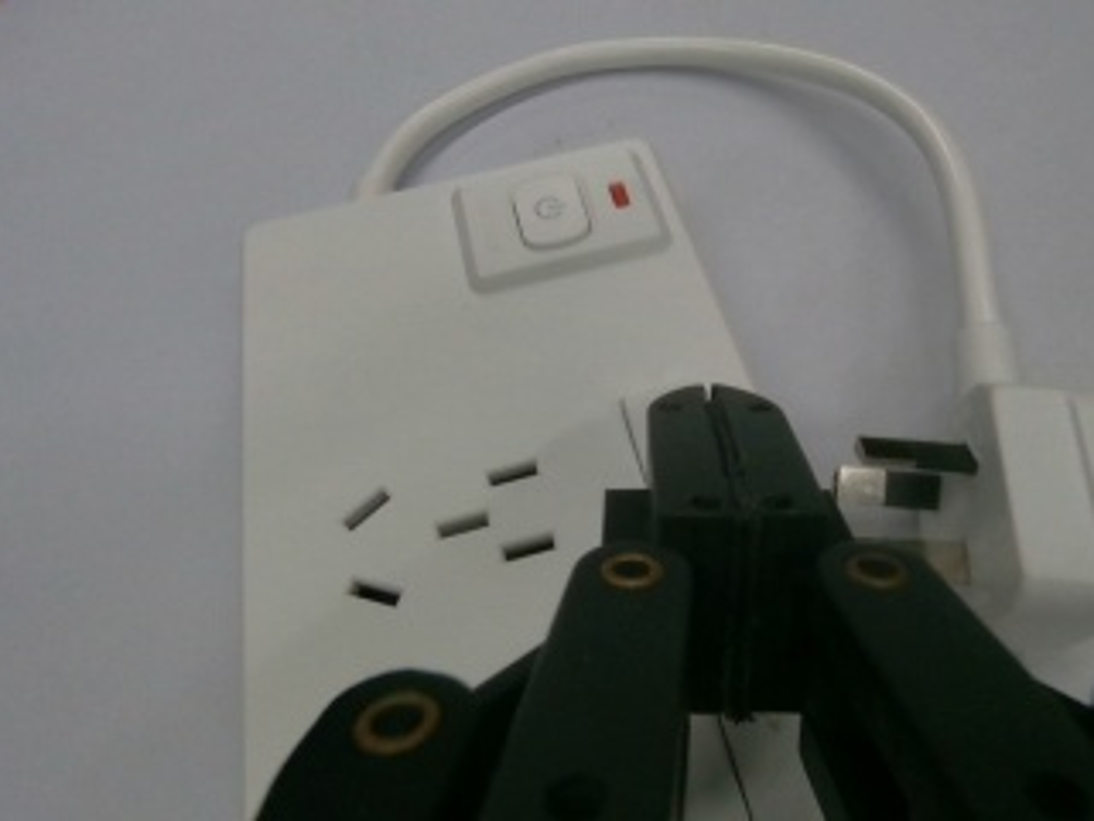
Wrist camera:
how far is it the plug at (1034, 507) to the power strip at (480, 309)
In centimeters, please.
I'd say 9 cm.
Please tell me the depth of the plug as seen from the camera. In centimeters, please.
10 cm, roughly.
